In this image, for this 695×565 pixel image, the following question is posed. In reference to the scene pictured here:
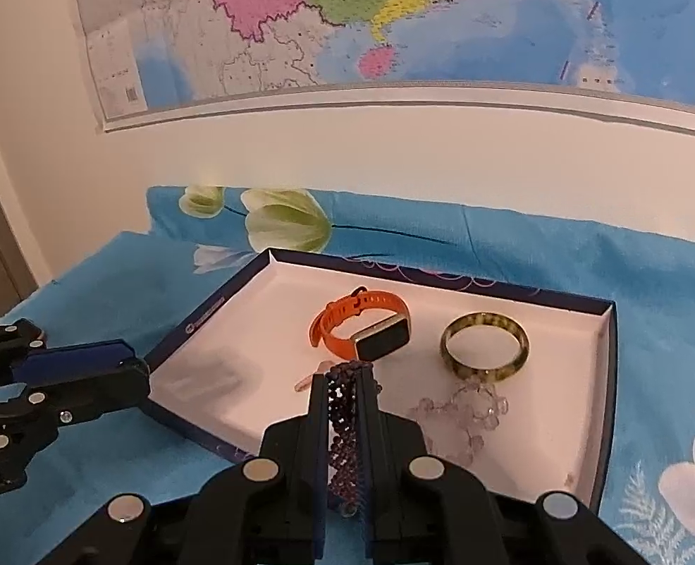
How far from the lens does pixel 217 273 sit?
1.408ft

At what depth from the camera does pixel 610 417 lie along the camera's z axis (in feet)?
0.631

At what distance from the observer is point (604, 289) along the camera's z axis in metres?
0.319

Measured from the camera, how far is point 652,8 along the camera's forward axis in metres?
0.207

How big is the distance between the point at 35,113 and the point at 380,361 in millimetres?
927

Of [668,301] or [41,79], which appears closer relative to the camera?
[668,301]

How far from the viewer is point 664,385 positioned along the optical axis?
0.737 feet

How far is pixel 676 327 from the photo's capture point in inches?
10.33

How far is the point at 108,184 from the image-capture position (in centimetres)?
68.8

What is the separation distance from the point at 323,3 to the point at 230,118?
0.605 feet

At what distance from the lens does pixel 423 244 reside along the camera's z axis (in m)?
0.392

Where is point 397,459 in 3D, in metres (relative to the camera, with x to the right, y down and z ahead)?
(0.011, 0.037, 0.086)

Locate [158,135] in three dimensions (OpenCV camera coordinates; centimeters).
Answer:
(-26.6, -20.7, 54.4)

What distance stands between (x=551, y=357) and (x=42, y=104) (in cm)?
97.4

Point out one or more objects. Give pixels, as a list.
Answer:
- purple beaded bracelet (345, 441)

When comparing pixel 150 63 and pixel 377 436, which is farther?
pixel 150 63

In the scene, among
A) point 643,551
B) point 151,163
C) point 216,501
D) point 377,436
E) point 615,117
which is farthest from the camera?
point 151,163

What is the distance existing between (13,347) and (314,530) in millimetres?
176
